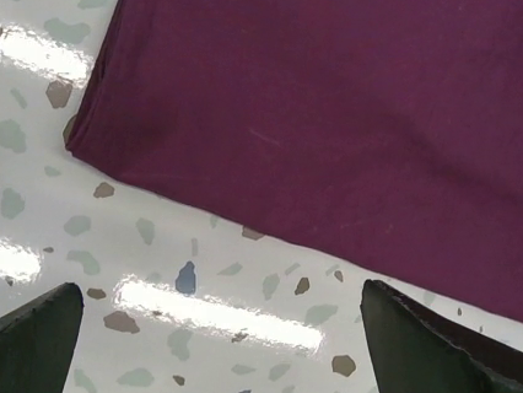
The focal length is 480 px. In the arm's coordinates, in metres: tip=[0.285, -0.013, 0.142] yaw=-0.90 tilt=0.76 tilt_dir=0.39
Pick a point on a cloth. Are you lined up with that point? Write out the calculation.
Cloth: at (399, 95)
Spot straight below the gripper: (171, 225)
Gap right in the image ≈ 0.143 m
Gap up in the image ≈ 0.078 m
Image right, in the arm's axes = (cos(yaw), sin(yaw)) = (cos(-0.90), sin(-0.90)) = (0.622, -0.783)
Image up, in the arm's axes = (-sin(yaw), cos(yaw)) = (0.783, 0.622)
Move = gap right × image right + gap up × image up = 0.143 × (0.622, -0.783) + 0.078 × (0.783, 0.622) = (0.150, -0.063) m
New position = tip + move = (0.285, -0.013) + (0.150, -0.063) = (0.435, -0.076) m
Length of the move = √(0.150² + (-0.063)²) = 0.163 m
Lined up (within 0.02 m)? 0.163 ≥ 0.02, so no
